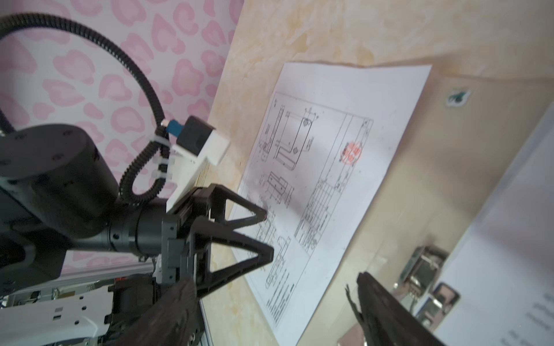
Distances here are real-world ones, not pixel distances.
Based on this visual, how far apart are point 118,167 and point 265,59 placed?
50.6 cm

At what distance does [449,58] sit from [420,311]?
6.83 inches

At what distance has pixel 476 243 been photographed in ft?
0.39

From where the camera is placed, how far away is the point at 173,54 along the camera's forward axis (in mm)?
489

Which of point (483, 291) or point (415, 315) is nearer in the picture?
point (483, 291)

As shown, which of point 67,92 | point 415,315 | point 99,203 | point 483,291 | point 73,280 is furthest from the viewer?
point 73,280

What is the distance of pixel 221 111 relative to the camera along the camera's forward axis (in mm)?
455

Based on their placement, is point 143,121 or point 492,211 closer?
point 492,211

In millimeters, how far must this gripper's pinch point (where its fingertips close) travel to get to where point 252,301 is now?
228

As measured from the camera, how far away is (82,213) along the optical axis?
161 mm

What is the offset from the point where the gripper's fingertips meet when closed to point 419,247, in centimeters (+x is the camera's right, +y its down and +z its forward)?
(10.6, 0.0, 4.6)

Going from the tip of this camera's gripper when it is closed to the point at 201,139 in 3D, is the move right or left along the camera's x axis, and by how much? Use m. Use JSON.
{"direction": "left", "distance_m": 0.072}

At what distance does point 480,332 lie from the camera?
114 mm

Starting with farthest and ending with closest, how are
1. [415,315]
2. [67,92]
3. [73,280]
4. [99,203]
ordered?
[73,280], [67,92], [99,203], [415,315]

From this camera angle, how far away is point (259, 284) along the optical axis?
0.27 m

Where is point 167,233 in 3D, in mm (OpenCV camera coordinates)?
(-95, 50, 171)

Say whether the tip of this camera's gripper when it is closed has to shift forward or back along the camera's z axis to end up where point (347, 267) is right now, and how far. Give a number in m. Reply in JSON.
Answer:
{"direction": "forward", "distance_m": 0.085}

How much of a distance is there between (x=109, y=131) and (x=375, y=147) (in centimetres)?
61.6

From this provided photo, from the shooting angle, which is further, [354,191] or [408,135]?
[354,191]

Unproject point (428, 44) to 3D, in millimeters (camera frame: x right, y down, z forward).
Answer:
(123, -98, 156)

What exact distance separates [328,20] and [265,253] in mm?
265

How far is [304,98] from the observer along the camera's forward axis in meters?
0.25

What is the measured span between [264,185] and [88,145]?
0.20m

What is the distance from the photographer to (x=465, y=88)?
13.4cm

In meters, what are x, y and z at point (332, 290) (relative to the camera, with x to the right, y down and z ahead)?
(0.055, 0.106, 0.188)

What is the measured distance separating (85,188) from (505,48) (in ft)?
1.02

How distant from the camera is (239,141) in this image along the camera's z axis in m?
0.37
